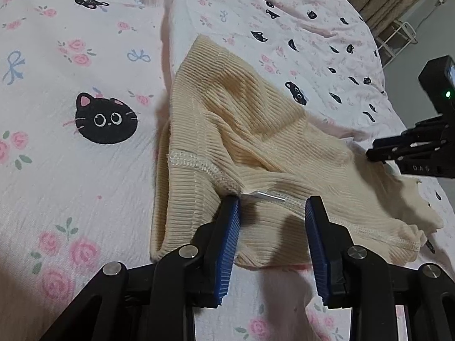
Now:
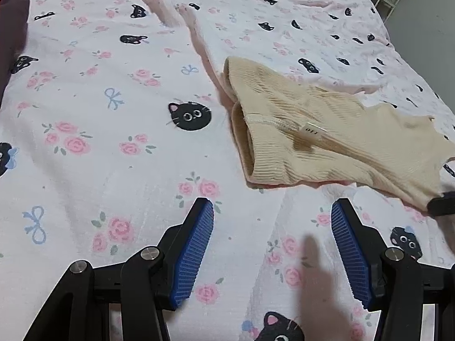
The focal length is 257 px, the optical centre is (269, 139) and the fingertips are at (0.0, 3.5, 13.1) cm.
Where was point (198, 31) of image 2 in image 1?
[171, 13]
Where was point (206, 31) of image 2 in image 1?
[179, 14]
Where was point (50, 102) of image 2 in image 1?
out of view
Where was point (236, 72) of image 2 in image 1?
[191, 68]
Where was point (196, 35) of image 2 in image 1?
[168, 18]
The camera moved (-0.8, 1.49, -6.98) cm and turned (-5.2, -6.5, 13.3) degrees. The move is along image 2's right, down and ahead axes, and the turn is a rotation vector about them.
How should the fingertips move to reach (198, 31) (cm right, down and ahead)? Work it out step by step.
Same point in image 1: (171, 13)
Lens distortion: too large to triangulate
Depth by eye ≈ 25.6 cm
Right of the camera ≈ -7.7 cm
Down from the camera ≈ -11.8 cm
From the fingertips = (right, down, depth) − fingertips = (-7.7, -11.8, 25.6) − (0.0, 3.5, 13.1) = (-7.7, -15.3, 12.5) cm
Would closing now pinch that exact spot? no
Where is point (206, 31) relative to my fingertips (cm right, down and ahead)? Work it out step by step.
Same point in image 1: (179, 14)
Lens distortion: too large to triangulate
Depth by eye ≈ 25.1 cm
Right of the camera ≈ -6.7 cm
Down from the camera ≈ -11.6 cm
From the fingertips = (right, down, depth) − fingertips = (-6.7, -11.6, 25.1) − (0.0, 3.5, 13.1) = (-6.7, -15.1, 12.0) cm
Would closing now pinch that exact spot? no
